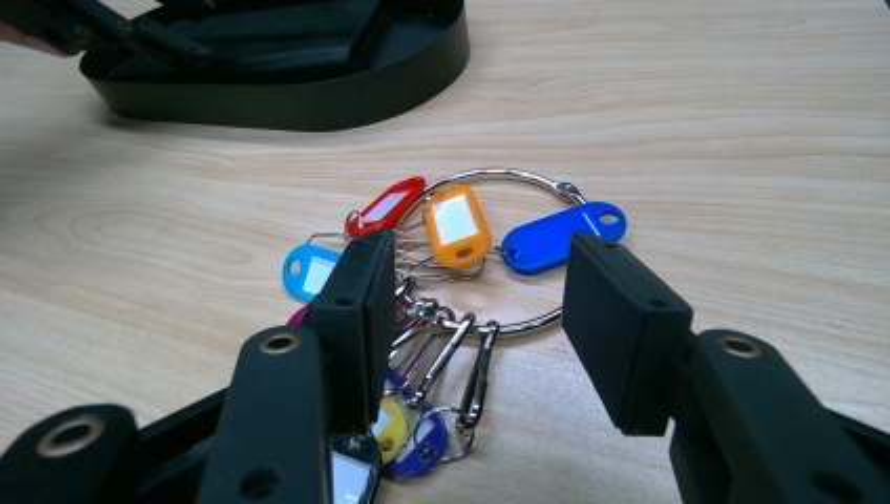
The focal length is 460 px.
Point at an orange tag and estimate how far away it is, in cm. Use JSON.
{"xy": [452, 213], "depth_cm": 17.8}
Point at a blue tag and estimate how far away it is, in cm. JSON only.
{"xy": [309, 261], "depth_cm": 18.1}
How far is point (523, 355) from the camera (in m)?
0.150
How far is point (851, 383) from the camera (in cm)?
12.8
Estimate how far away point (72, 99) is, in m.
0.354
